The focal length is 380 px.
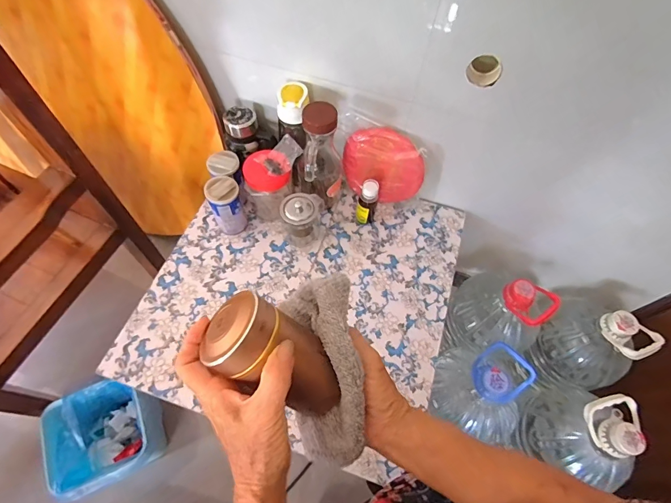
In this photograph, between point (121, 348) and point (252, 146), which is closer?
point (121, 348)

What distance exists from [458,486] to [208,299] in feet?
1.90

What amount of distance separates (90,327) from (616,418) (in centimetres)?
149.0

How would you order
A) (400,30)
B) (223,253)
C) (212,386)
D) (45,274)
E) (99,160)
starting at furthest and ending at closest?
(99,160) > (45,274) > (223,253) > (400,30) > (212,386)

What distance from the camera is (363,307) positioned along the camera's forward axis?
766 mm

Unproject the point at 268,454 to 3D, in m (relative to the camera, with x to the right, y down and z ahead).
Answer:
(-0.048, 0.145, 0.272)

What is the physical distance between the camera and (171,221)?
4.073 ft

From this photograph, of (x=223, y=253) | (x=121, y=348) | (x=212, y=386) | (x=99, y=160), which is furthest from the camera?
(x=99, y=160)

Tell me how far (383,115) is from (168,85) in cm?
44.8

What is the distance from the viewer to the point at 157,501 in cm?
120.3

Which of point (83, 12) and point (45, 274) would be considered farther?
point (45, 274)

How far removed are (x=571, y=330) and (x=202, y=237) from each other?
3.174 ft

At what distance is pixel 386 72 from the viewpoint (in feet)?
2.20

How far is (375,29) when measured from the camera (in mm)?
621

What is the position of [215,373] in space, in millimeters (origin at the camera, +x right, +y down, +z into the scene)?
(-94, 96, 298)

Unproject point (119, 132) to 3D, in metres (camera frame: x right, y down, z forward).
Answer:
(-0.552, -0.305, 0.972)

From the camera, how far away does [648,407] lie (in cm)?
84.7

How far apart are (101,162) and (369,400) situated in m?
1.16

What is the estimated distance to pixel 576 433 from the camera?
81.8 centimetres

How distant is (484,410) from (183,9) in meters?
1.00

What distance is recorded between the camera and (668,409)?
81.4 cm

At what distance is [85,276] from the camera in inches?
38.19

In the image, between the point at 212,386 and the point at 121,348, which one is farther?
the point at 121,348
